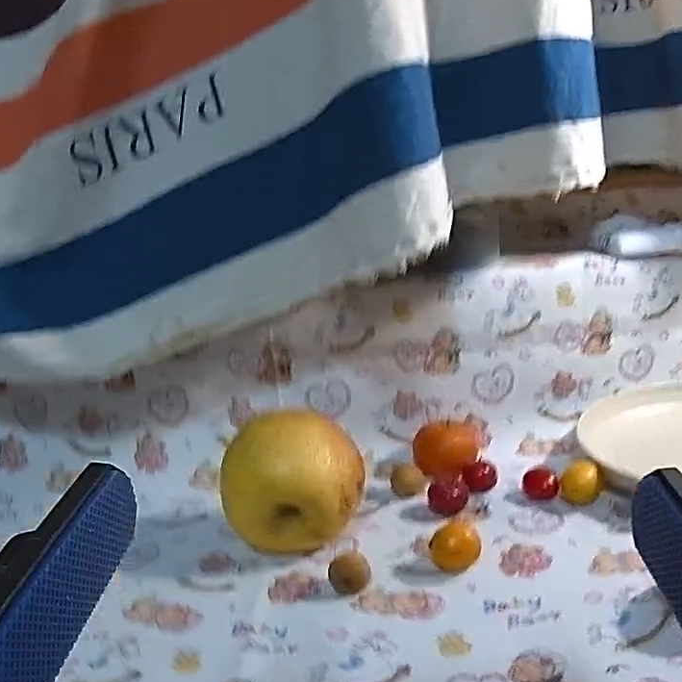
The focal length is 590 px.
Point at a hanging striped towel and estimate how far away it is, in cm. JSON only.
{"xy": [229, 41], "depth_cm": 38.4}
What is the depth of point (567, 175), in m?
0.40
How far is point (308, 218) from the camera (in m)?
0.39
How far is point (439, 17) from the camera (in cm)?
40.4
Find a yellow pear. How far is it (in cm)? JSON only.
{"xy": [291, 479], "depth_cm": 31.9}
